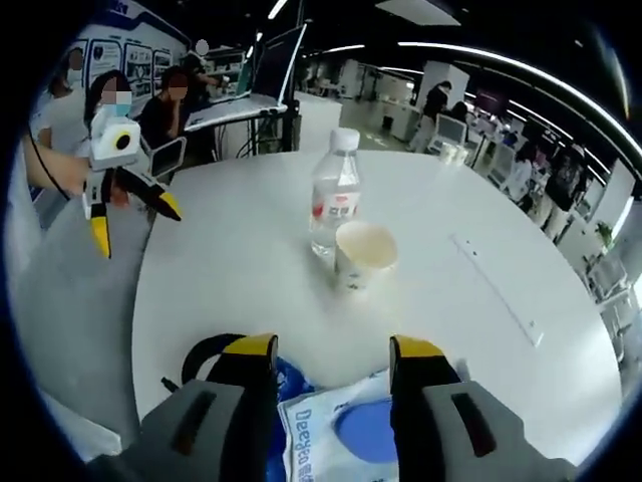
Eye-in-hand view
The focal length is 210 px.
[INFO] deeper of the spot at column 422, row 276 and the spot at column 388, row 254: spot at column 422, row 276
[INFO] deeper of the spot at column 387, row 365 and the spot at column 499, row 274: spot at column 499, row 274
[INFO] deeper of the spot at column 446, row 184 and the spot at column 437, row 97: spot at column 437, row 97
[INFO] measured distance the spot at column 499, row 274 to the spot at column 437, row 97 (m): 3.399
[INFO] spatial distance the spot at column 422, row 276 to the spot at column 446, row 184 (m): 0.446
